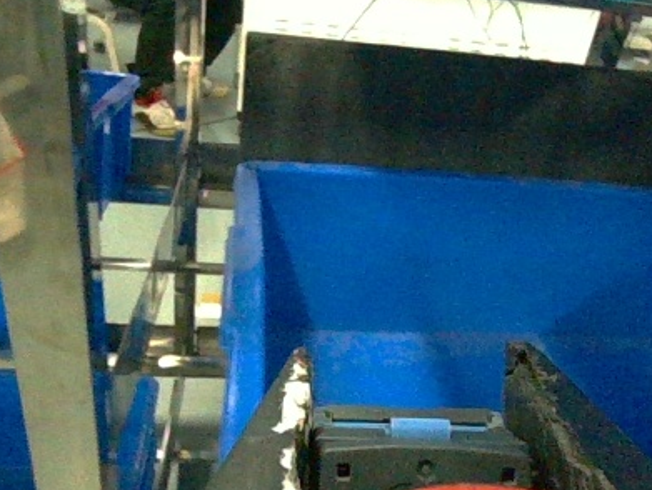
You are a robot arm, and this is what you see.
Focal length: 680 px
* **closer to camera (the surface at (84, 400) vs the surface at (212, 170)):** the surface at (84, 400)
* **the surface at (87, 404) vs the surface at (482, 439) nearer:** the surface at (482, 439)
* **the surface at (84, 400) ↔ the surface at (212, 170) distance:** 793 mm
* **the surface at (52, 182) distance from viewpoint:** 282 mm
